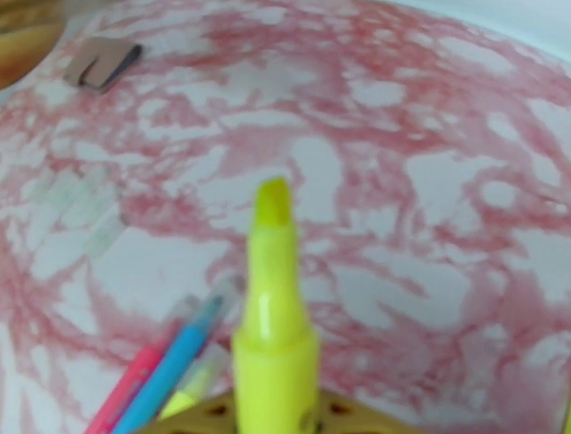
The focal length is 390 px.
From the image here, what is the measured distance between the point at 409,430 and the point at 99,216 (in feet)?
0.940

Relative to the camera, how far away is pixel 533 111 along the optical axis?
0.936 ft

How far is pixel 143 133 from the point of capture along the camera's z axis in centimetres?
33.0

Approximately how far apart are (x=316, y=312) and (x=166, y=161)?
0.175m

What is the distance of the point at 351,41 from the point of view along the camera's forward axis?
36.1cm

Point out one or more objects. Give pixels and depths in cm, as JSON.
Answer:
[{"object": "bright yellow plastic marker", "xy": [272, 324], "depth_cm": 6.0}]

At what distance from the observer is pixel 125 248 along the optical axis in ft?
0.879

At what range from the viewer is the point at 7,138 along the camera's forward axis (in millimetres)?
379

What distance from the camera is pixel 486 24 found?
378 millimetres

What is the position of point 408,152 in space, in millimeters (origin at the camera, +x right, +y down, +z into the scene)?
(92, -48, 278)

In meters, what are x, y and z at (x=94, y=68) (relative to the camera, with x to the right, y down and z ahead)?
(-0.225, -0.175, 0.389)

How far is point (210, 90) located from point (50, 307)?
23.8cm

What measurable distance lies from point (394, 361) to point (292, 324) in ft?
0.552

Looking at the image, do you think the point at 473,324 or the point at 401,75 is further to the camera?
the point at 401,75

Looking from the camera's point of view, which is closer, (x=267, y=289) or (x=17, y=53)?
(x=267, y=289)

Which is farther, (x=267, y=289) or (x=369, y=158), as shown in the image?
(x=369, y=158)

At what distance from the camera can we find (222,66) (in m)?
0.367

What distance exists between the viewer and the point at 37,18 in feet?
0.345
